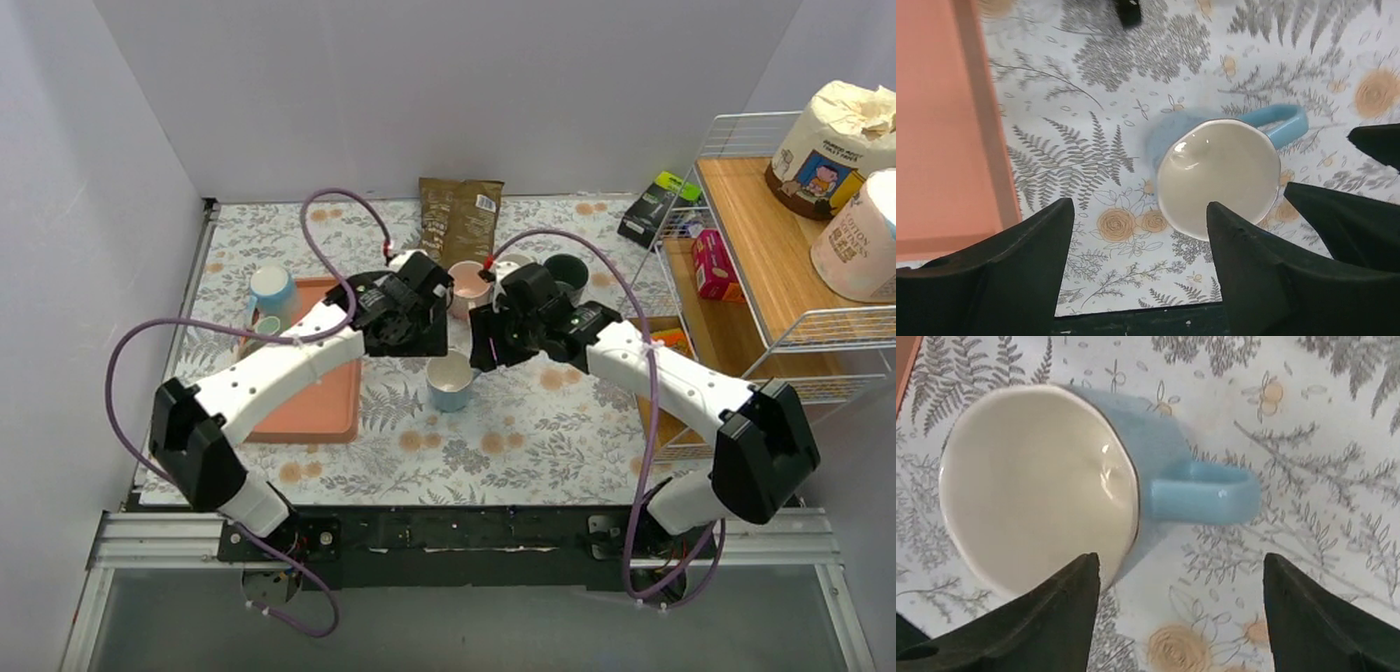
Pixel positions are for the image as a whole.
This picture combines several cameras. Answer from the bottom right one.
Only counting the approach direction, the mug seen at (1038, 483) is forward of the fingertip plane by 5.7 cm.
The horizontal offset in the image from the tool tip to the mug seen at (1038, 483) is 6.2 cm to the left.
